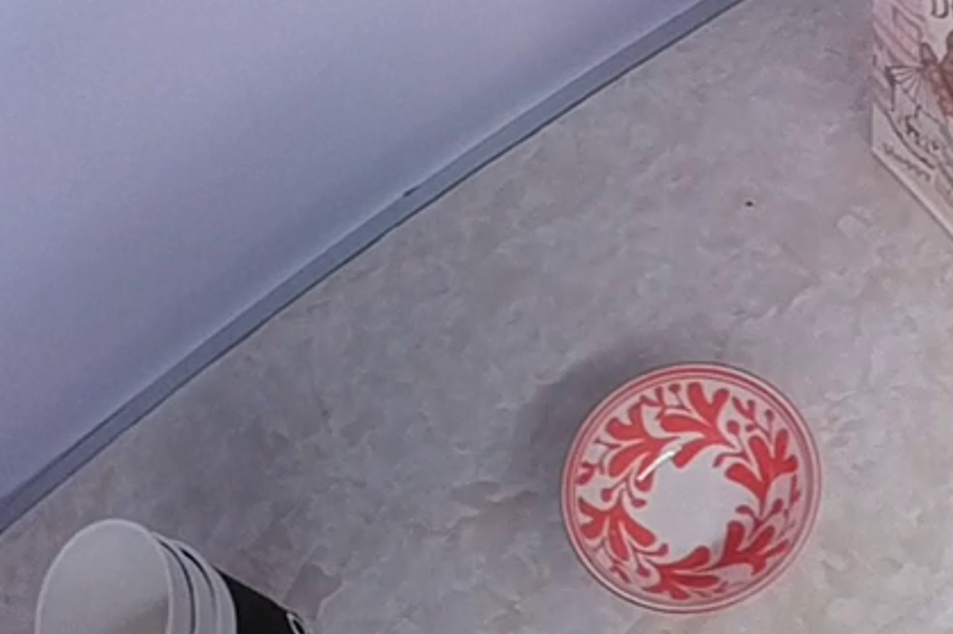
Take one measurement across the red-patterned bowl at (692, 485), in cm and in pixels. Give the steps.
True size ≈ 11.5 cm
Edges: (562, 488), (819, 488)
Size in pixels = 819 - 562 = 257 px
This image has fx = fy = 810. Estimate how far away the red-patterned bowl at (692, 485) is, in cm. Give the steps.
Distance from the camera = focal length × true size / size in pixels = 810 × 11.5 / 257 = 36.2 cm
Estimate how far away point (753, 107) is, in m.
0.498
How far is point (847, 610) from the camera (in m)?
0.342
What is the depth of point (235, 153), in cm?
47.8
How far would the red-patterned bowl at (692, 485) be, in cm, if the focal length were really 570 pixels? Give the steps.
Distance from the camera = focal length × true size / size in pixels = 570 × 11.5 / 257 = 25.5 cm
